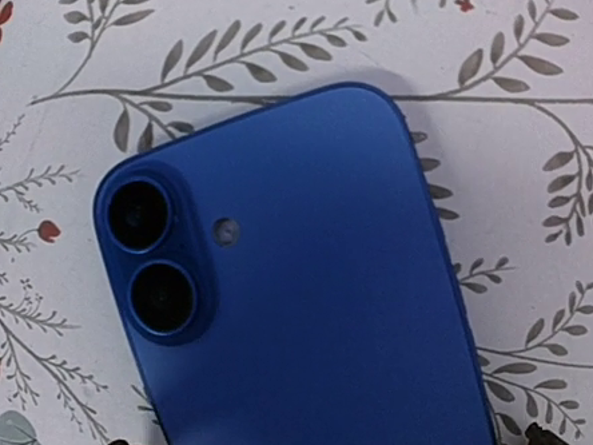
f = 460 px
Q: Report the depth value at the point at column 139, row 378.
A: Estimated at 10.1 centimeters.
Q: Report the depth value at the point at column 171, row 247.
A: Estimated at 9.1 centimeters.
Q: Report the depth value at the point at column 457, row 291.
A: Estimated at 8.7 centimeters.
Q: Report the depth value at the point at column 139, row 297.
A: Estimated at 9.1 centimeters.
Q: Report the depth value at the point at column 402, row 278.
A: Estimated at 8.7 centimeters.
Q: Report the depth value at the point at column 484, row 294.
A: Estimated at 9.1 centimeters.
